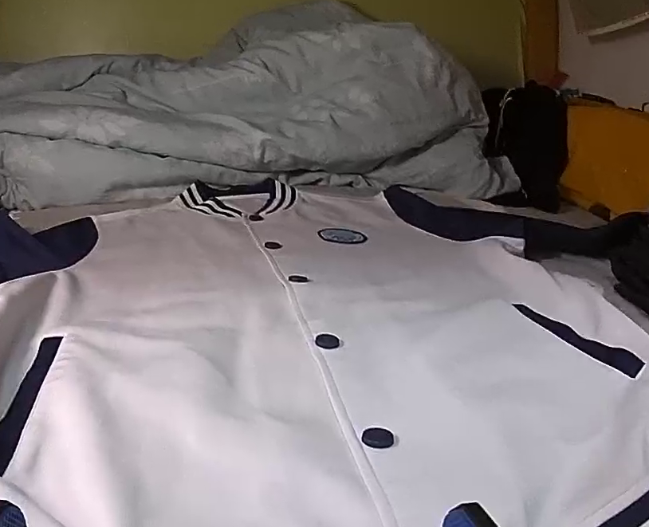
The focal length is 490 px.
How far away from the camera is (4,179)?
67.0 centimetres

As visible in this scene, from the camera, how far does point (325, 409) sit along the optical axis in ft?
0.907

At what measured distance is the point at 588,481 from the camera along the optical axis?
0.707 ft

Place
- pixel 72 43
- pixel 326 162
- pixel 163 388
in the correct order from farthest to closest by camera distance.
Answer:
pixel 72 43 → pixel 326 162 → pixel 163 388

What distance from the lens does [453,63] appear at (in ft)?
2.882

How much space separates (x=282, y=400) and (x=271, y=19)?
101.0cm

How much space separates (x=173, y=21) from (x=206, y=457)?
1.097m

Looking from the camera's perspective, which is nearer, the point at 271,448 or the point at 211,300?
the point at 271,448

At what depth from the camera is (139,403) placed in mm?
263

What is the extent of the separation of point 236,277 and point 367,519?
0.303 metres

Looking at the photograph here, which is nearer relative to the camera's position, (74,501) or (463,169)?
(74,501)

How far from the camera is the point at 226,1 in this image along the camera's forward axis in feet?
3.469

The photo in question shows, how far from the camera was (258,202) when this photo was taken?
722mm

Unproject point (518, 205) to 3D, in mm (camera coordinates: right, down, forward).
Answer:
(368, -121, 876)

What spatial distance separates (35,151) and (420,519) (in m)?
0.750

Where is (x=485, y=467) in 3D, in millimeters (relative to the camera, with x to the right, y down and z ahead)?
(88, 101, 231)

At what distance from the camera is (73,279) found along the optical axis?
448mm

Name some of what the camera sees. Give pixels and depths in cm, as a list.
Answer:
- white varsity jacket (233, 373): 30.5 cm
- crumpled grey duvet (200, 109): 83.5 cm
